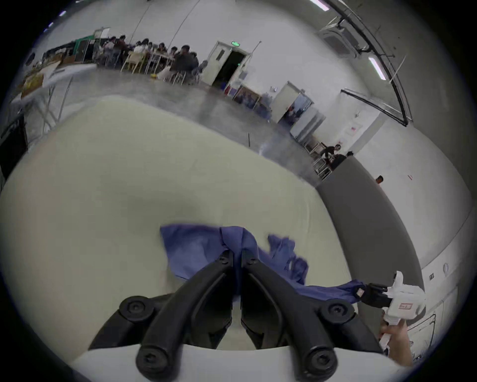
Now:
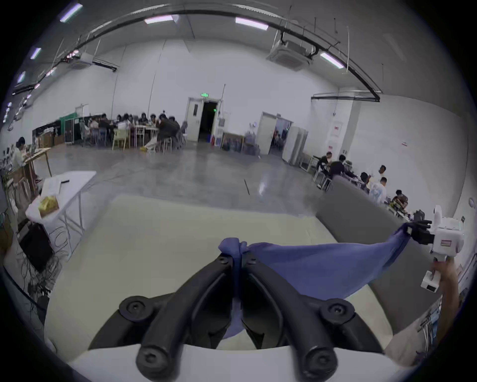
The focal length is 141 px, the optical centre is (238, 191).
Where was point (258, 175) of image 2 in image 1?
[263, 135]
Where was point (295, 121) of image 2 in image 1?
[316, 103]
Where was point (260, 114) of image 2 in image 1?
[285, 82]
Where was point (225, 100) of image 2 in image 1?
[254, 56]
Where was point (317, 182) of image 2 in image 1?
[316, 167]
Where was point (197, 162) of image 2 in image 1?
[205, 102]
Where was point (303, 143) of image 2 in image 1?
[316, 127]
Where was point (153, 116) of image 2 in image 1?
[174, 48]
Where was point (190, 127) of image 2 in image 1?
[209, 69]
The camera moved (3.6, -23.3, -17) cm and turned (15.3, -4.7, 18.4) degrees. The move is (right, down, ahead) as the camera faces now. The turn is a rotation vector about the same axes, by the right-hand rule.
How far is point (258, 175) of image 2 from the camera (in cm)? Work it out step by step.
Match in image 1: (263, 135)
Lens distortion: small
Without the rotation = (263, 135) rotated by (-15.3, 4.7, -18.4) degrees = (261, 168)
Shift in y = 168 - 175 = -7 px, too small to triangulate
Depth by eye ≈ 384.0 cm
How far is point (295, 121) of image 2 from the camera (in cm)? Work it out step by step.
Match in image 1: (316, 103)
Lens distortion: too large to triangulate
Depth by eye ≈ 640.1 cm
